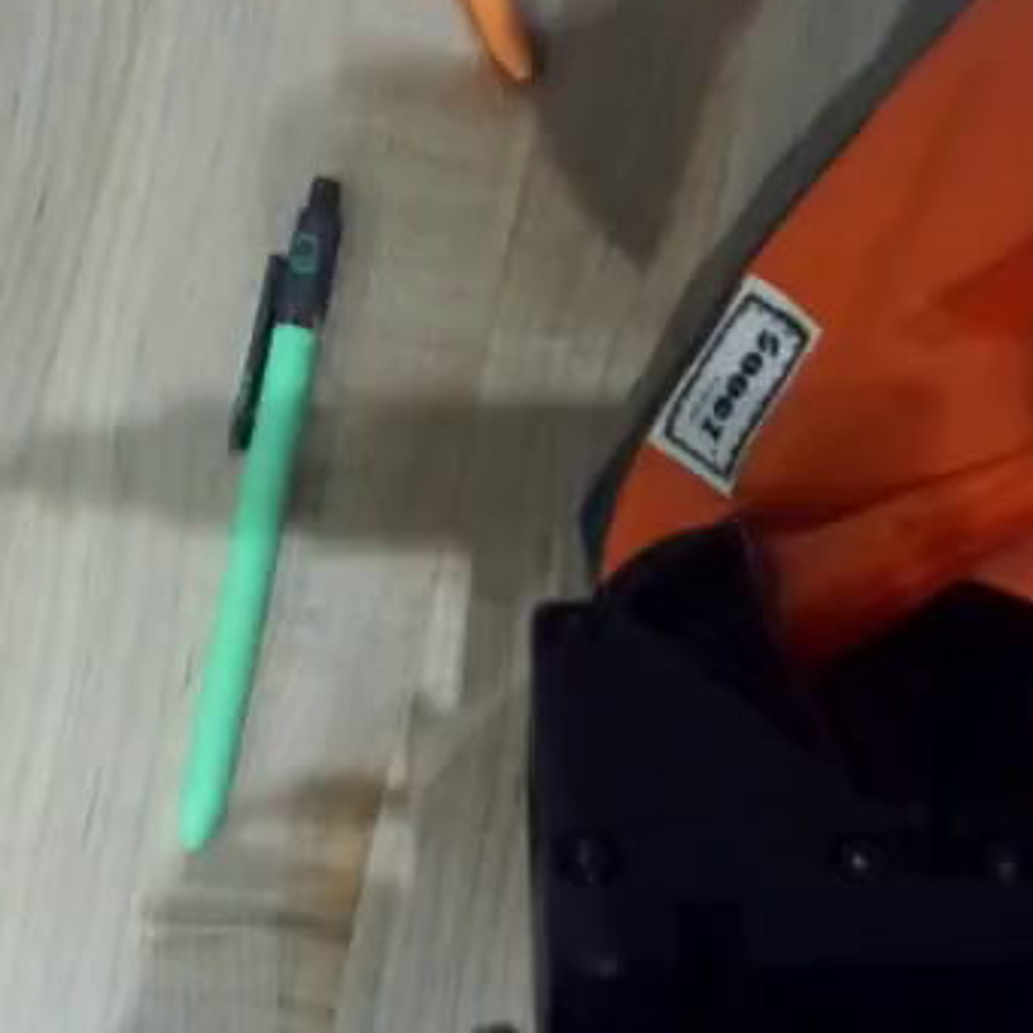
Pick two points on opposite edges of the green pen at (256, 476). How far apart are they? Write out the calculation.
Actual size ~ 14.6 cm
Opposite edges: (182, 845), (316, 181)
Size in the image = sqrt((316 - 182)**2 + (845 - 181)**2) = 677 px
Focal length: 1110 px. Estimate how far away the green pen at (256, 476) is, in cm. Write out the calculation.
Depth = focal length * actual size / size in the image = 1110 * 14.6 / 677 = 23.9 cm
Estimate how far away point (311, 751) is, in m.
0.24
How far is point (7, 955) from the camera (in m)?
0.23
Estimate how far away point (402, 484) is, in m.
0.25
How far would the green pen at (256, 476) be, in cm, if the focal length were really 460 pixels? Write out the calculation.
Depth = focal length * actual size / size in the image = 460 * 14.6 / 677 = 9.9 cm
